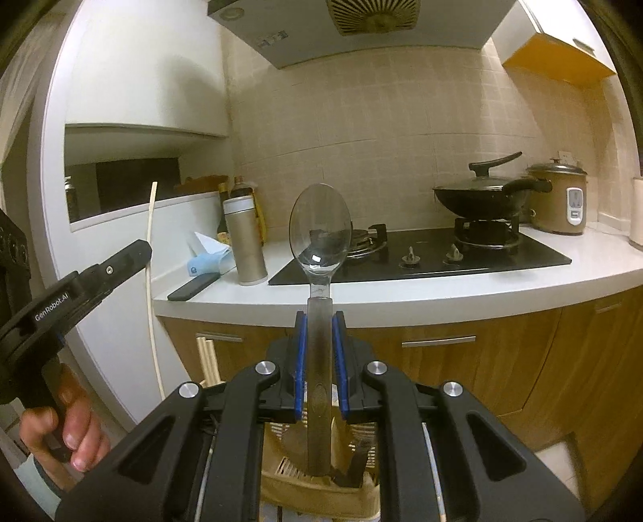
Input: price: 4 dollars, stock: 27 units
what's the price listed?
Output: 4 dollars
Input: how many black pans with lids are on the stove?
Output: there is one black pan with a lid.
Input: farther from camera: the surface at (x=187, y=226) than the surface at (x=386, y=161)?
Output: no
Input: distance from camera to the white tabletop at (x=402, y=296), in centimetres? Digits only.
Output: 39.9
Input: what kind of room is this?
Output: it's a kitchen with a white countertop and wooden cabinets.
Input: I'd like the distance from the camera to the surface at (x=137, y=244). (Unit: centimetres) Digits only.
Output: 14.6
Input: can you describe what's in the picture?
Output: a black gripper holds up a spoon-like utensil in a kitchen, with a stove, a lidded pan and a cooker on the counter behind it.
